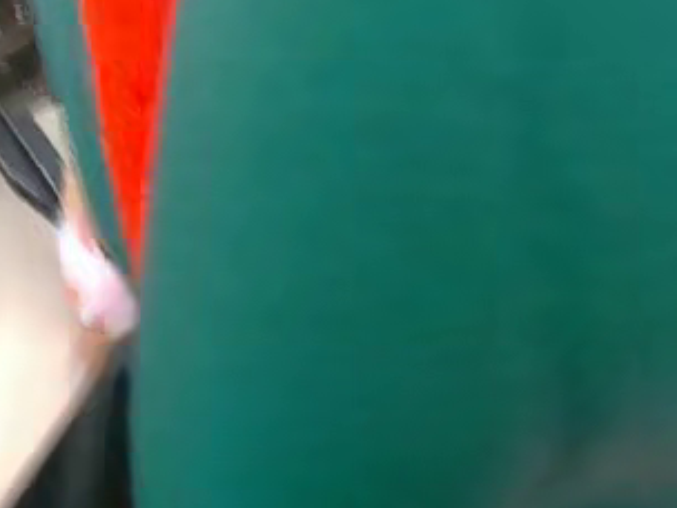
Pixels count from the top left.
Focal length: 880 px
What's the distance from my viewpoint to pixel (442, 38)? Tell me briefly.

The photo places pixel (442, 38) at a depth of 0.051 m.

Depth of pixel (368, 72) from the viewer? Answer in a sentence.

The distance from the camera to pixel (368, 72) comes out to 0.051 m.

how far is pixel (301, 330) from pixel (67, 451) in real life
Tell me briefly.

distance from pixel (67, 451) to pixel (301, 330) is roughly 0.025 m

distance from camera to pixel (67, 451)? Answer in a sentence.

The estimated depth of pixel (67, 451) from the camera is 0.065 m.

Work out how far pixel (301, 330) is from the camera's viewpoint. Tell me briefly.

Along the camera's viewing axis, pixel (301, 330) is 0.052 m out.

Estimate how far from the lens pixel (410, 397) is. Answer in a sentence.

Seen from the camera, pixel (410, 397) lies at a depth of 0.053 m.

What's the distance from my viewpoint to pixel (473, 194)? Answer in a sentence.

From where the picture was taken, pixel (473, 194) is about 0.053 m away.

